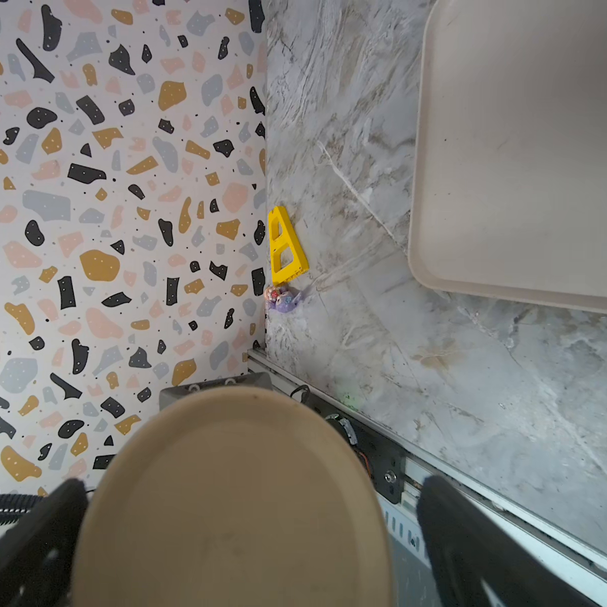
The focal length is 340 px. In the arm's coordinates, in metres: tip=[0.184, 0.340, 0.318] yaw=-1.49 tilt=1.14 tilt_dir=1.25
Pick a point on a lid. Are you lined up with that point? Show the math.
Lid: pixel (233, 499)
Where the gripper would land if it went straight down: (256, 495)
Offset right in the image ≈ 0.000 m
Offset up in the image ≈ 0.001 m
Image right, in the arm's axes = (cos(yaw), sin(yaw)) = (cos(-1.49), sin(-1.49)) = (0.081, -0.997)
Image up, in the arm's axes = (-sin(yaw), cos(yaw)) = (0.997, 0.081)
Move = offset right × image right + offset up × image up = 0.000 × (0.081, -0.997) + 0.001 × (0.997, 0.081) = (0.001, 0.000) m
New position = tip + move = (0.184, 0.340) + (0.001, 0.000) = (0.185, 0.340) m
Length of the move = √(0.001² + 0.000²) = 0.001 m
Lined up (within 0.02 m)? 0.001 < 0.02, so yes
